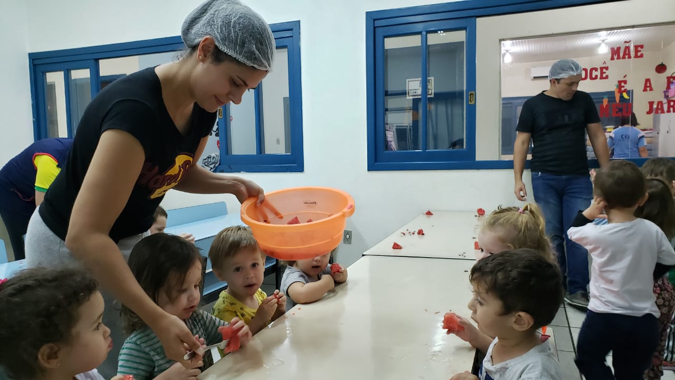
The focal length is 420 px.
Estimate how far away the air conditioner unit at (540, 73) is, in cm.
366.5
